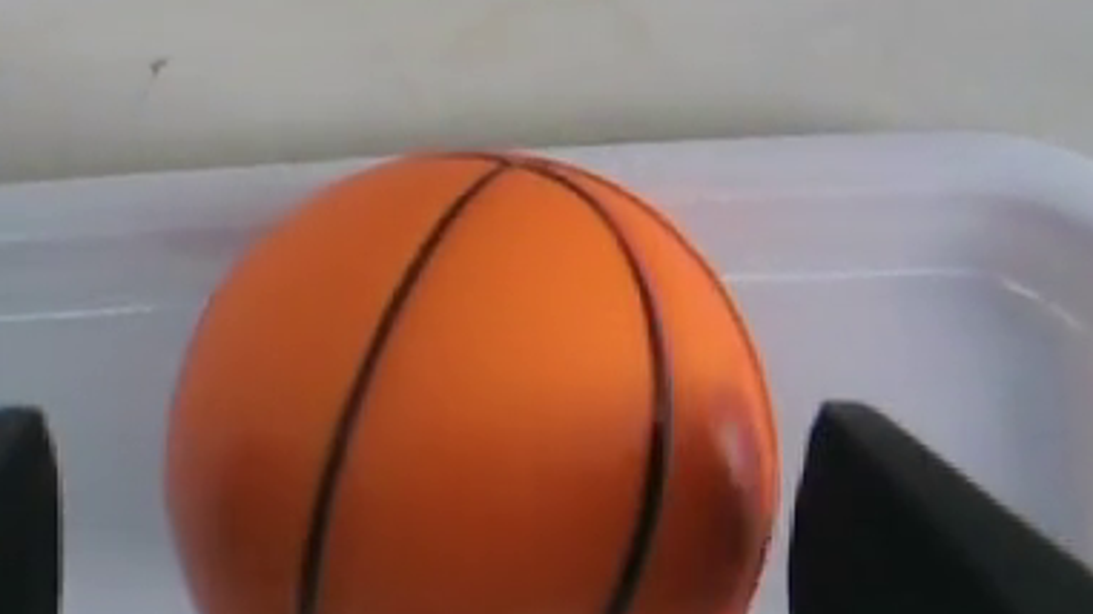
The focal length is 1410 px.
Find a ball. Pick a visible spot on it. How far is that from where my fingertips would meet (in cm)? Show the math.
Where the fingertips would meet: at (428, 510), depth ≈ 12.0 cm
Ball: at (474, 466), depth ≈ 11.2 cm
Ahead = object depth − fingertip depth = 11.2 − 12.0 = -0.8 cm
Right of the fingertips ≈ 0.4 cm
Down from the fingertips ≈ -0.6 cm
Total distance = √(ahead² + right² + down²) = √((-0.8)² + 0.4² + (-0.6)²) = 1.1 cm
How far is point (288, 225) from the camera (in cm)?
13.0
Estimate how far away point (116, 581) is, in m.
0.175
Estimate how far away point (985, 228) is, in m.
0.162
